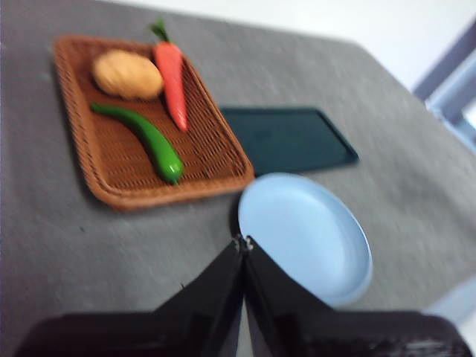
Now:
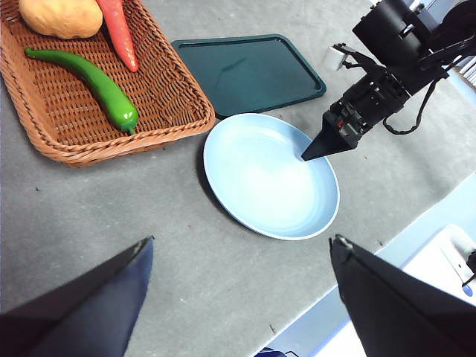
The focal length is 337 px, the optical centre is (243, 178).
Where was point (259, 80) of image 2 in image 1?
[295, 146]
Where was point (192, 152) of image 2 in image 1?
[227, 206]
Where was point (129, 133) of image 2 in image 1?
[172, 184]
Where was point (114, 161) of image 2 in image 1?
[155, 208]
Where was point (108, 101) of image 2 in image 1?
[157, 154]
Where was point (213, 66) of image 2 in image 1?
[253, 131]
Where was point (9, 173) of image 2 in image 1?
[60, 211]
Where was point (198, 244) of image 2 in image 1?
hidden
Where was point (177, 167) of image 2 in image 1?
[212, 220]
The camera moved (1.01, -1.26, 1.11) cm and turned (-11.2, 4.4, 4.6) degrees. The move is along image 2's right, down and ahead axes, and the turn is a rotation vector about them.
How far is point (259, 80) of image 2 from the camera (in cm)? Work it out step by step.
Same point in image 1: (295, 146)
Lens distortion: small
Without the rotation = (295, 146) rotated by (11.2, -4.4, -4.6) degrees = (265, 75)
Shift in x = 265 - 259 = 6 px, too small to triangulate
Estimated depth ≈ 57.7 cm
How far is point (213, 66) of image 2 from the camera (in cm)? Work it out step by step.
Same point in image 1: (253, 131)
Lens distortion: small
Without the rotation = (253, 131) rotated by (11.2, -4.4, -4.6) degrees = (220, 61)
Shift in x = 220 - 213 = 7 px, too small to triangulate
Estimated depth ≈ 54.8 cm
